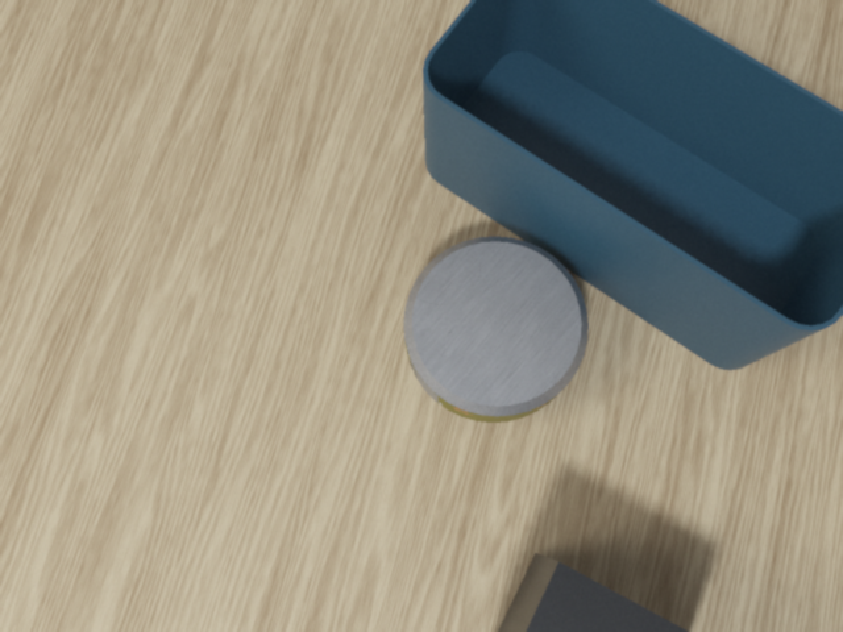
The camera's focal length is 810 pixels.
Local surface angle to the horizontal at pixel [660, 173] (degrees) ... 0
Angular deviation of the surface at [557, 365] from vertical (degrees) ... 90
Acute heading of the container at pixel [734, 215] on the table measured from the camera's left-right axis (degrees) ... 36
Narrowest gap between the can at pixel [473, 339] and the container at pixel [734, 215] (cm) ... 0.9
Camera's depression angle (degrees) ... 76
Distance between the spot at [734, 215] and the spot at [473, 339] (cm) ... 15.7
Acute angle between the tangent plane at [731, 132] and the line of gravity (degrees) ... 0
